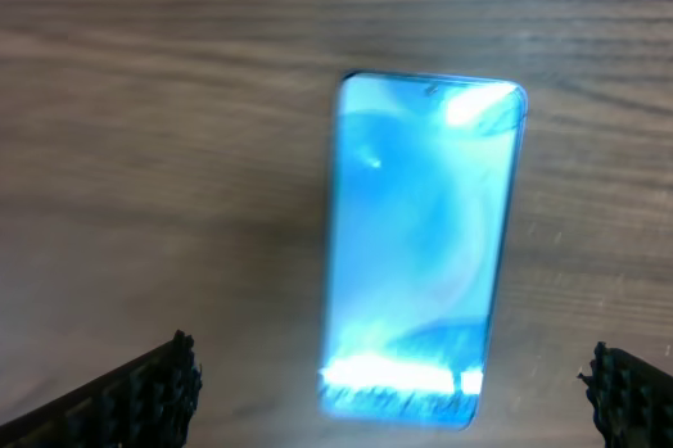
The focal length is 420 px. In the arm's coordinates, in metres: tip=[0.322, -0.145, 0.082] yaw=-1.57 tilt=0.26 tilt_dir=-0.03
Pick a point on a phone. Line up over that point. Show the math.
Phone: pixel (429, 127)
Spot straight below the gripper: (393, 258)
Error right in the image ≈ 0.014 m
Error up in the image ≈ 0.055 m
Image right, in the arm's axes = (cos(yaw), sin(yaw)) = (cos(-1.57), sin(-1.57)) = (0.001, -1.000)
Image up, in the arm's axes = (-sin(yaw), cos(yaw)) = (1.000, 0.001)
Move = error right · image right + error up · image up = 0.014 · (0.001, -1.000) + 0.055 · (1.000, 0.001) = (0.055, -0.014) m
New position = tip + move = (0.322, -0.145) + (0.055, -0.014) = (0.377, -0.159) m
Length of the move = √(0.055² + (-0.014)²) = 0.057 m
Lined up before moving (within 0.02 m)? 0.057 ≥ 0.02, so no
